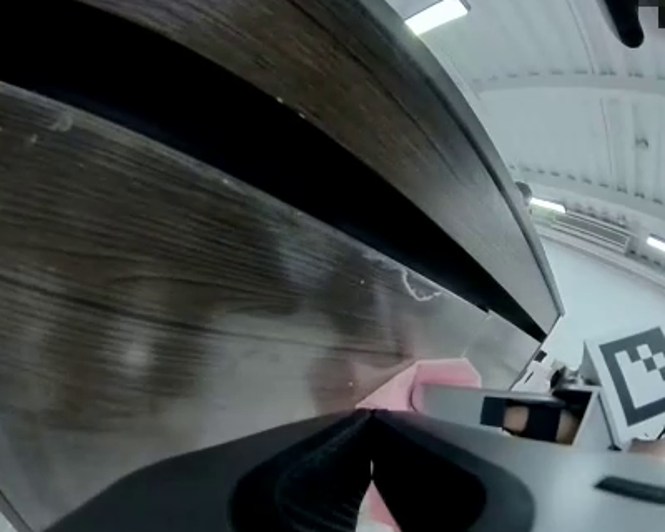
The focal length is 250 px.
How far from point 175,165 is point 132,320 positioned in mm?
58

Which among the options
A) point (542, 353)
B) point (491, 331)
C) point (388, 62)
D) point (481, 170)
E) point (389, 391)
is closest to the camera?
point (388, 62)

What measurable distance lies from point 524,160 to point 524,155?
0.113 metres

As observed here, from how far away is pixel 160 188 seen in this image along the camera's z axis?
74mm

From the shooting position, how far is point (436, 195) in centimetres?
12.5

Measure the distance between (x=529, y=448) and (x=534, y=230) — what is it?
0.709ft

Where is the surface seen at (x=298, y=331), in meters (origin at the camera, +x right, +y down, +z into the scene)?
(-0.017, 0.032, 0.120)

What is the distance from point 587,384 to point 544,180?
13.425 feet

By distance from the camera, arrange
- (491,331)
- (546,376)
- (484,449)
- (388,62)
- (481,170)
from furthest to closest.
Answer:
(546,376) → (491,331) → (481,170) → (388,62) → (484,449)

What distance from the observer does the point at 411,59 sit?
0.090 m

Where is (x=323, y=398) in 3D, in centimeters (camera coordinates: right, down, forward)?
(-0.7, 8.5, 14.9)

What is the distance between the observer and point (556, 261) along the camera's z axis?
3256mm

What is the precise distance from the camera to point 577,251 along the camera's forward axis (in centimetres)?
299.7

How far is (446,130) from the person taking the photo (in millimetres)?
112

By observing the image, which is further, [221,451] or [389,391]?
[389,391]

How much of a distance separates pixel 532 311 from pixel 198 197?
15.60 inches

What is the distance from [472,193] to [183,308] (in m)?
0.162

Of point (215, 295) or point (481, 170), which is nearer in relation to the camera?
point (215, 295)

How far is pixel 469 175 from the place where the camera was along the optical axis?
130mm

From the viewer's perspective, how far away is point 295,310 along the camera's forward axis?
115mm

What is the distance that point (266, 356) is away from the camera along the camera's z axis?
0.117 meters

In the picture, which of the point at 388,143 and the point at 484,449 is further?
the point at 388,143

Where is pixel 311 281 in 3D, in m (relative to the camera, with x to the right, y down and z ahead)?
(-0.009, 0.007, 0.113)
